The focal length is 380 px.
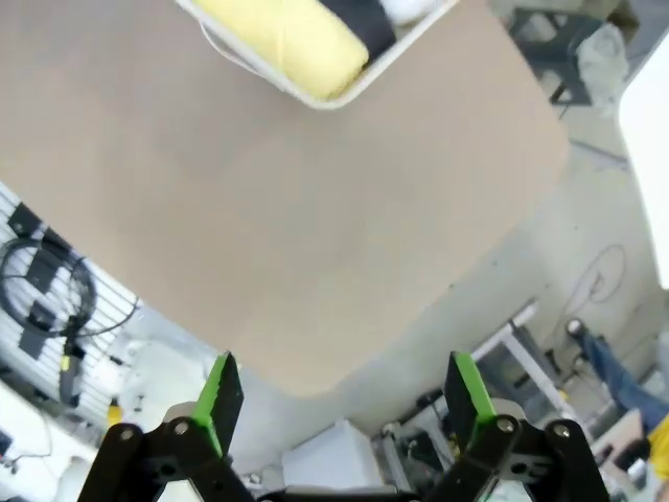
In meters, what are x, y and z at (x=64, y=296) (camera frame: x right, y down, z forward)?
(-0.513, 0.070, 0.590)

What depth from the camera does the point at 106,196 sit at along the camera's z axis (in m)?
0.406

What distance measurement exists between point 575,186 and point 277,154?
1.781 meters

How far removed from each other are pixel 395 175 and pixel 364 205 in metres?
0.055

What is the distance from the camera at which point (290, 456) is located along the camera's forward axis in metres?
2.017

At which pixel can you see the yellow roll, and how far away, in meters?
[287, 36], 0.280 meters

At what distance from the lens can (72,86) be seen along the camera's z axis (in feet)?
1.109

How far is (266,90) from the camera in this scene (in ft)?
1.288

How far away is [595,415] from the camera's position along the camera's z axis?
9.468ft

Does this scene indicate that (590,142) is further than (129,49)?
Yes

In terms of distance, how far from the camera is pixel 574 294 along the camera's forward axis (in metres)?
1.986

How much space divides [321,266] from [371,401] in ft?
5.461

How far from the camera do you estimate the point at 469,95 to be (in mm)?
432

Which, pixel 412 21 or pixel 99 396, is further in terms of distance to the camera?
pixel 99 396

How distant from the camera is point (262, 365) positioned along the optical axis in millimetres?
561

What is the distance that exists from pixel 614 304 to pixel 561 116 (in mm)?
1535

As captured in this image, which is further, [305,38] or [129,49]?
[129,49]

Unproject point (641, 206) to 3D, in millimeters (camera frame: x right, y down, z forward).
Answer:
(1931, -335, 1818)
